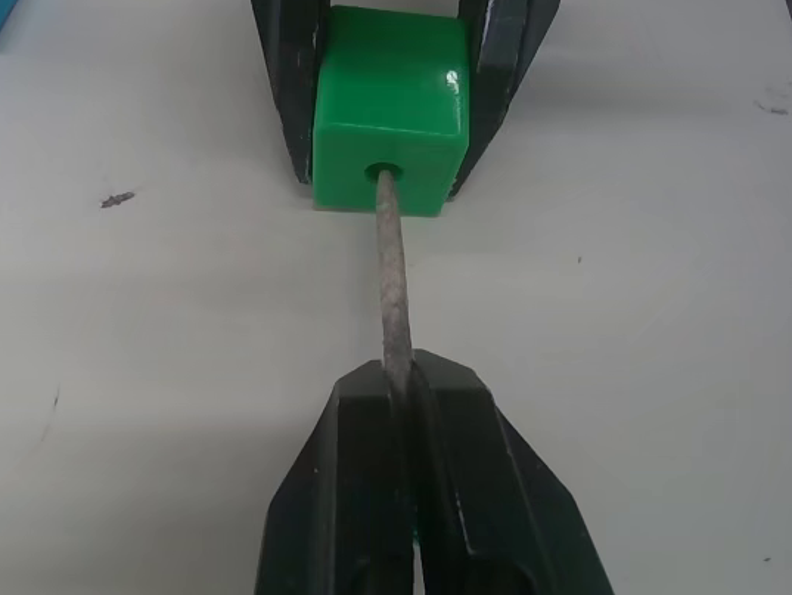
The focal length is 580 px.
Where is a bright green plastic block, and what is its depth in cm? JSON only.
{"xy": [394, 71], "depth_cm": 10.7}
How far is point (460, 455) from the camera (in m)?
0.066
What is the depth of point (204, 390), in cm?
11.4
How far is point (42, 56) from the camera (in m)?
0.145
